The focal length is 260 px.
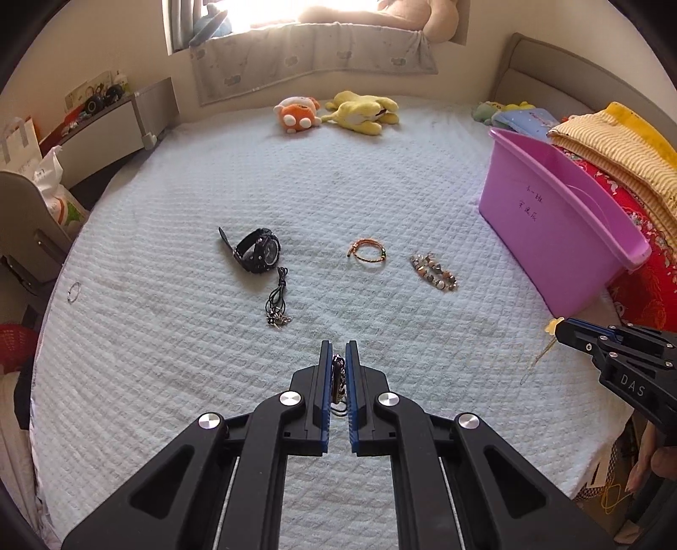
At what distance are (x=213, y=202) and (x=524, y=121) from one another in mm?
1166

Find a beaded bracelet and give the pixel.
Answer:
[434,272]

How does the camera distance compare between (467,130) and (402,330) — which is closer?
(402,330)

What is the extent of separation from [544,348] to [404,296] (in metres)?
0.243

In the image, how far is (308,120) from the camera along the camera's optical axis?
67.1 centimetres

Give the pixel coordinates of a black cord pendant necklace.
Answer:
[339,379]

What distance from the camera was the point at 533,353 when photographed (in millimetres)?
291

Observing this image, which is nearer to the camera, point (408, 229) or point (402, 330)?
point (402, 330)

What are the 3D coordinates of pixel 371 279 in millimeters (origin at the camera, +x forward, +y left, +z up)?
(363, -45, 5)

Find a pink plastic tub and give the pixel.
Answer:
[563, 220]

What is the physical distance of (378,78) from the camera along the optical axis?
968mm

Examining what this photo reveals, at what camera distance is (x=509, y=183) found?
14.35 inches

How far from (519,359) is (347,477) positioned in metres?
0.273

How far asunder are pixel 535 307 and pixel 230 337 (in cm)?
46.8

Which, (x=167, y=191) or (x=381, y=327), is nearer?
(x=381, y=327)

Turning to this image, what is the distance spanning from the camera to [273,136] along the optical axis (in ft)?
2.231

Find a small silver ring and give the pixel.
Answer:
(74, 292)

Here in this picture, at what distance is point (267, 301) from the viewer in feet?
1.107

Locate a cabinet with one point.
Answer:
(106, 131)

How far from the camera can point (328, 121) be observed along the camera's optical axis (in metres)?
0.742

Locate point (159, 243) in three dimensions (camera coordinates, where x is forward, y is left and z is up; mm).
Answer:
(408, 344, 76)

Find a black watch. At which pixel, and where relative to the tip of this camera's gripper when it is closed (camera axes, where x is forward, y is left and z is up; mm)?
[258,251], offset (217, 111, 79)

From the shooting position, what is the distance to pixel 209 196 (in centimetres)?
49.0
